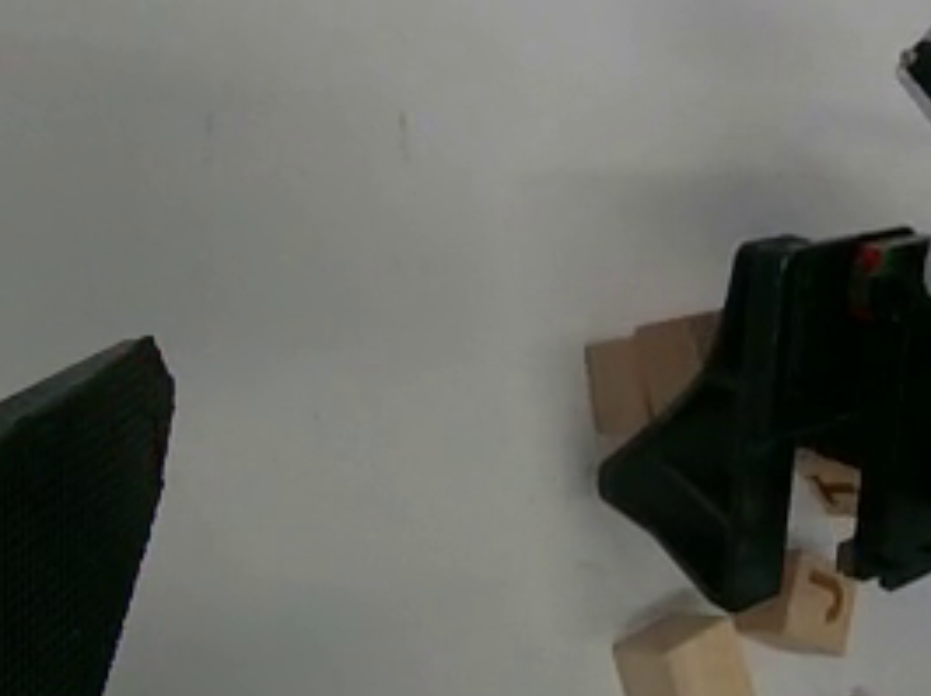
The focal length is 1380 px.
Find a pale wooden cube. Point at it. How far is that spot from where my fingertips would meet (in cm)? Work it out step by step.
Where the fingertips would meet: pixel (553, 367), depth ≈ 14.9 cm
Pale wooden cube: pixel (687, 676), depth ≈ 43.1 cm
Ahead = object depth − fingertip depth = 43.1 − 14.9 = 28.2 cm
Right of the fingertips ≈ 3.1 cm
Down from the fingertips ≈ 13.1 cm
Total distance = √(ahead² + right² + down²) = √(28.2² + 3.1² + 13.1²) = 31.2 cm
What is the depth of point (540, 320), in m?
0.460
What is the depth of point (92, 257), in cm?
37.7
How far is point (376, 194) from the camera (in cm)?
43.3
